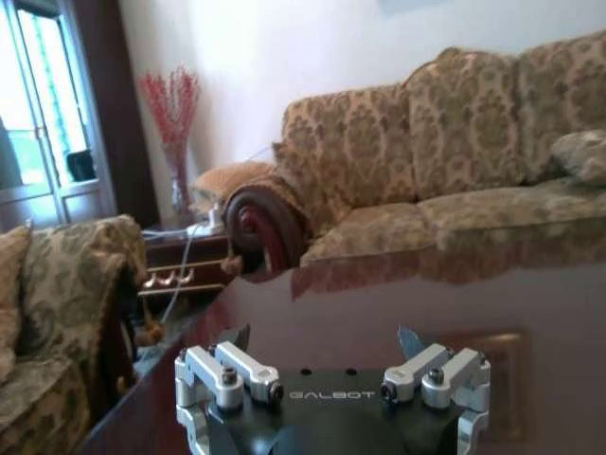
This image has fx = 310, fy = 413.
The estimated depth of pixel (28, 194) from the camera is 2161 millimetres.
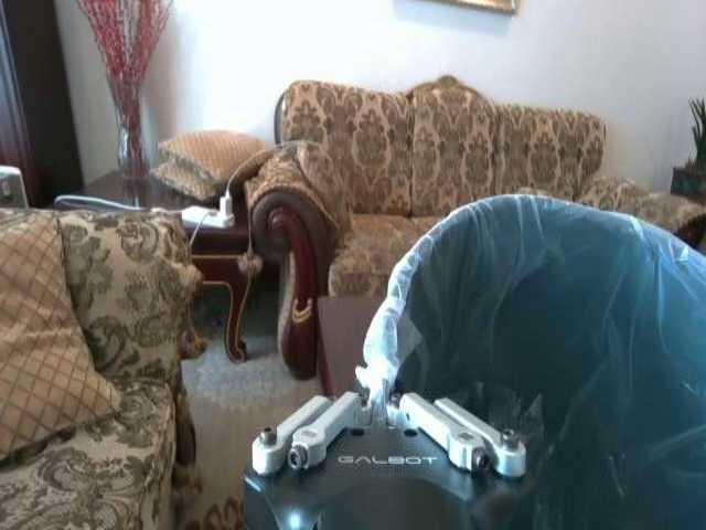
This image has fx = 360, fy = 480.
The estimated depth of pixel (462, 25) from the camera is 2261 millimetres.
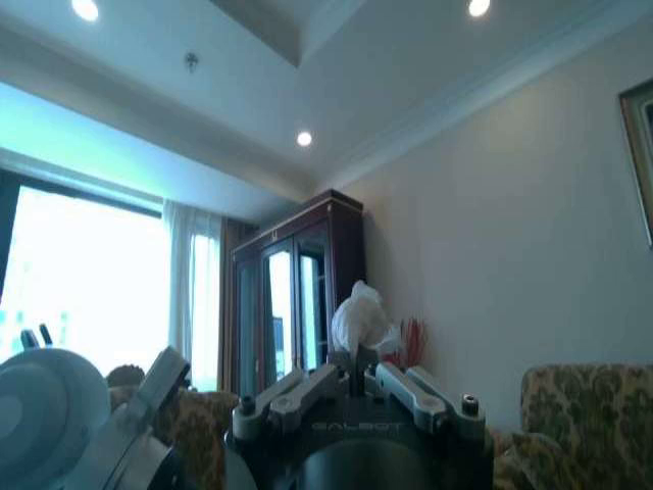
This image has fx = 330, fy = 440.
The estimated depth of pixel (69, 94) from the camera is 2041 millimetres.
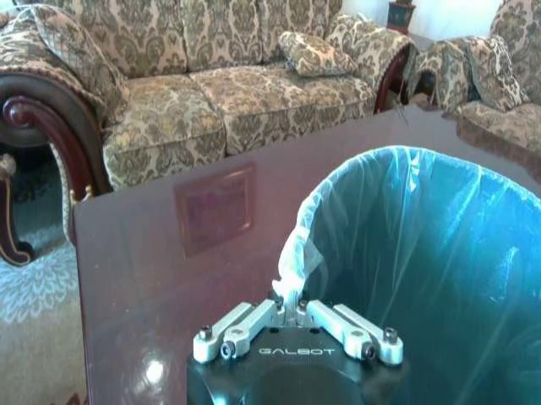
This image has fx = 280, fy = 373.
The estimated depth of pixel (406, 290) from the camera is 330 millimetres.
